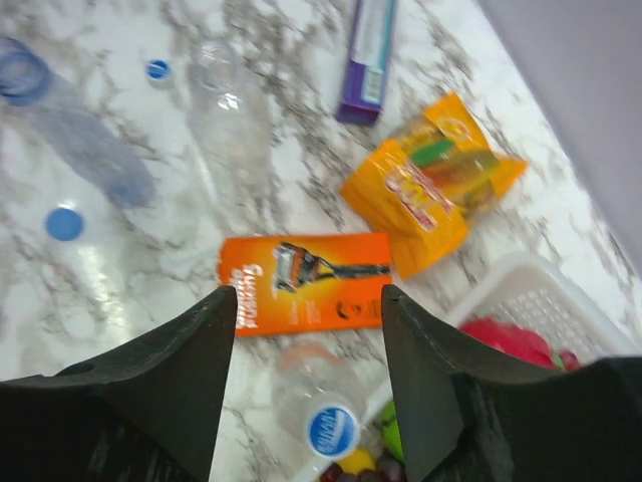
To list the bottle at pixel (41, 94) ahead of the orange pouch at pixel (297, 283) when naming things across the image from one edge to the other, which edge, right or left, do you begin at?
=> left
Turning the picture a quarter turn clockwise, is the orange pouch at pixel (297, 283) then above or below the blue cap at pixel (65, 225)?
=> below
To move the bottle at pixel (41, 94) farther from the frame's centre, would a left or right pan of the camera help?
=> right
If this photo were printed and then turned round through a full circle, which side would the white basket at pixel (523, 291) be on, left or right?
=> right
